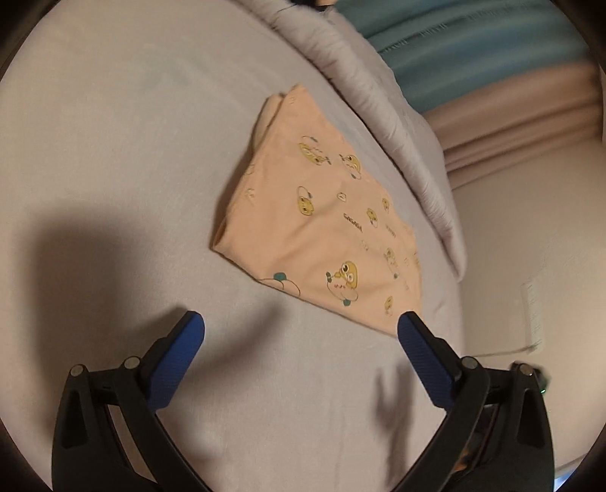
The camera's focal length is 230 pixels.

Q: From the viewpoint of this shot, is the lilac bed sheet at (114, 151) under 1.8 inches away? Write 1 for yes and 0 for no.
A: 0
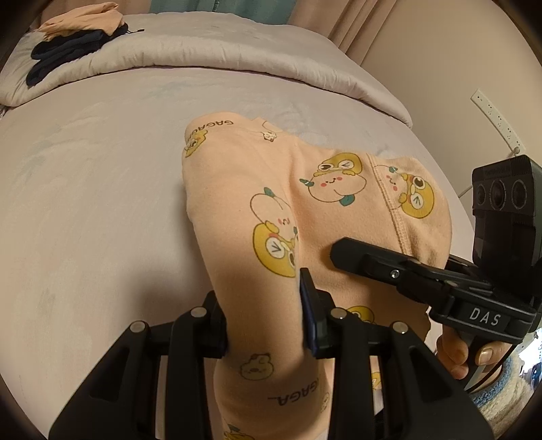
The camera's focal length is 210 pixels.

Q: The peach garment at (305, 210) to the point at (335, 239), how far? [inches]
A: 1.1
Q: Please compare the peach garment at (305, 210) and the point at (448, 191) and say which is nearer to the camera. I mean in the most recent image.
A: peach garment at (305, 210)
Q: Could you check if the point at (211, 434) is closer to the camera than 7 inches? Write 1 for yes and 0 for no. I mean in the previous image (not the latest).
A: 1
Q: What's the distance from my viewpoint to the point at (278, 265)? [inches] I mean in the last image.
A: 3.4
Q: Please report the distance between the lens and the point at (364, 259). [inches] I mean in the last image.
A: 4.5
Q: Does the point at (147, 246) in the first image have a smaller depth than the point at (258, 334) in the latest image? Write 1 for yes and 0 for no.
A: 0
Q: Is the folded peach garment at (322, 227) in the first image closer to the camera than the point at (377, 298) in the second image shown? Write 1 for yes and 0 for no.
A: 0
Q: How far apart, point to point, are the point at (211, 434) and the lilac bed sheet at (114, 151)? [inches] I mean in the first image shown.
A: 6.1
